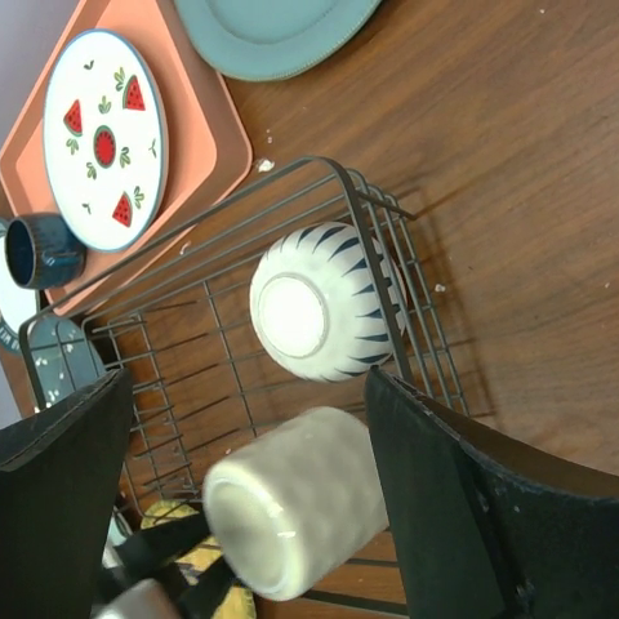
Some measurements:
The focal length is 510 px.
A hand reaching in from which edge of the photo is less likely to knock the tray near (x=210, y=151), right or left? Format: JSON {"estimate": "right"}
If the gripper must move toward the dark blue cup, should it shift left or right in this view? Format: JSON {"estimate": "left"}
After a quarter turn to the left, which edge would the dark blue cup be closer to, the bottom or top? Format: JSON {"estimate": "bottom"}
